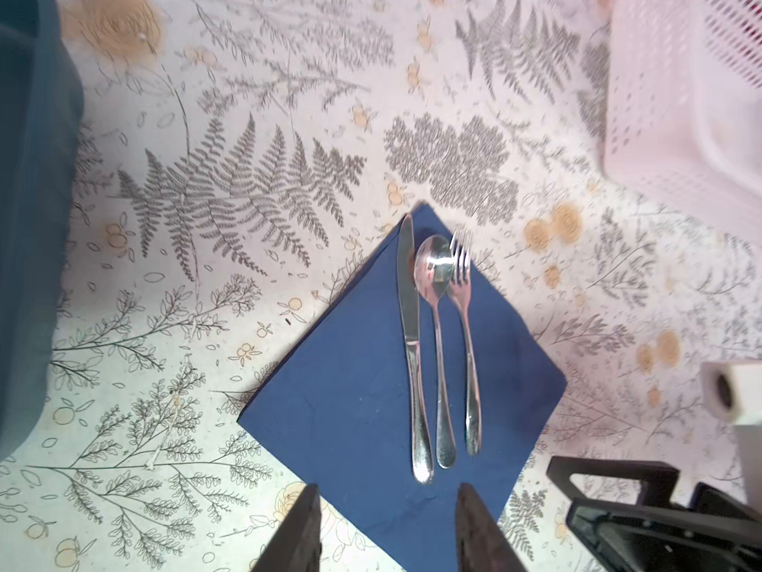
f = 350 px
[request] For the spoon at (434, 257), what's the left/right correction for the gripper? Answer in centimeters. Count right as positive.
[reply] 3.6
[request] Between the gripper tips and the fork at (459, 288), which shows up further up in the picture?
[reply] the fork at (459, 288)
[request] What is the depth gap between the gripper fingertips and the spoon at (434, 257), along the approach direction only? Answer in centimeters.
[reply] 19.1
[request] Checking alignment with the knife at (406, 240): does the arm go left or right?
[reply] right
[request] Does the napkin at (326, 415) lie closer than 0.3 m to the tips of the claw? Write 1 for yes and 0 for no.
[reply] 1
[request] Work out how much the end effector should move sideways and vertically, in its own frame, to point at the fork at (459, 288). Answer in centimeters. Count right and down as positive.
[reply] 5.8, 3.2
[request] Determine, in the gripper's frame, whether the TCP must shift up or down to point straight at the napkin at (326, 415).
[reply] down
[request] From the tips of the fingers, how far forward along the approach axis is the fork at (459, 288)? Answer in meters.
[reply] 0.196
